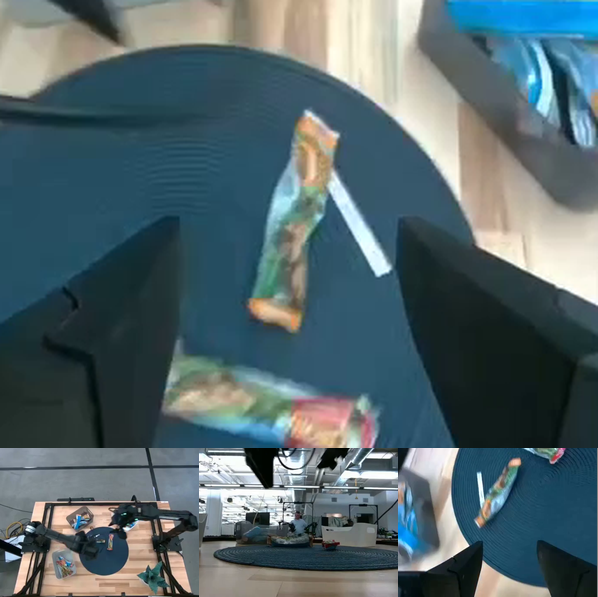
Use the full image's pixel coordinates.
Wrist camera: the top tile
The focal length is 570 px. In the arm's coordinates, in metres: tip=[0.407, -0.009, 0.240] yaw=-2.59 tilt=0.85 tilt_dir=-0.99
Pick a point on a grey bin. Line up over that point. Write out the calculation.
Grey bin: pixel (584, 51)
Going straight down, the gripper lands at: (266, 373)
Gap right in the image: about 0.216 m
Gap up in the image: about 0.195 m
Image right, in the arm's axes = (cos(yaw), sin(yaw)) = (cos(-2.59), sin(-2.59)) = (-0.852, -0.524)
Image up, in the arm's axes = (-sin(yaw), cos(yaw)) = (0.524, -0.852)
Move = gap right * image right + gap up * image up = 0.216 * (-0.852, -0.524) + 0.195 * (0.524, -0.852) = (-0.082, -0.279) m
New position = tip + move = (0.407, -0.009) + (-0.082, -0.279) = (0.325, -0.288) m
Length of the move = sqrt((-0.082)^2 + (-0.279)^2) = 0.291 m
Lined up to begin with (within 0.02 m)? 0.291 >= 0.02, so no
